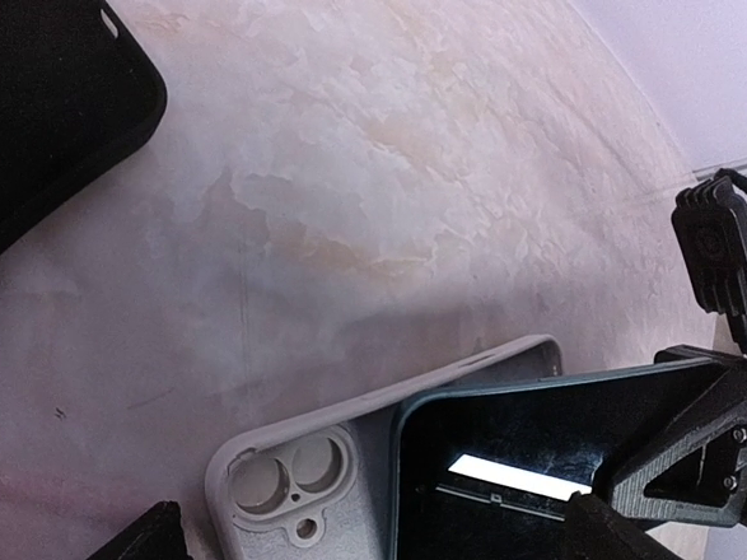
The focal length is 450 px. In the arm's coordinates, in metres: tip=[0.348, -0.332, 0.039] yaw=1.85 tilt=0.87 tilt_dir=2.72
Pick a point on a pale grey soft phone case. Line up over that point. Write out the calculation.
Pale grey soft phone case: at (355, 439)
Where the gripper would land: (304, 500)
Gap right in the image ≈ 0.018 m
Gap up in the image ≈ 0.017 m
Image right, in the arm's axes = (cos(yaw), sin(yaw)) = (cos(1.85), sin(1.85)) = (-0.276, 0.961)
Image up, in the arm's axes = (-sin(yaw), cos(yaw)) = (-0.961, -0.276)
Move = gap right × image right + gap up × image up = 0.018 × (-0.276, 0.961) + 0.017 × (-0.961, -0.276) = (-0.021, 0.013) m
Target = tip + move = (0.348, -0.332) + (-0.021, 0.013) = (0.327, -0.319) m
Distance to move = √((-0.021)² + 0.013²) = 0.025 m
Lined up before moving (within 0.02 m)? 0.025 ≥ 0.02, so no
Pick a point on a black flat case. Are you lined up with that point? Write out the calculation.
Black flat case: at (37, 115)
Where the gripper would land: (304, 500)
Gap right in the image ≈ -0.082 m
Gap up in the image ≈ 0.096 m
Image right, in the arm's axes = (cos(yaw), sin(yaw)) = (cos(1.85), sin(1.85)) = (-0.276, 0.961)
Image up, in the arm's axes = (-sin(yaw), cos(yaw)) = (-0.961, -0.276)
Move = gap right × image right + gap up × image up = -0.082 × (-0.276, 0.961) + 0.096 × (-0.961, -0.276) = (-0.070, -0.105) m
Target = tip + move = (0.348, -0.332) + (-0.070, -0.105) = (0.278, -0.437) m
Distance to move = √((-0.070)² + (-0.105)²) = 0.126 m
Lined up (within 0.02 m)? 0.126 ≥ 0.02, so no
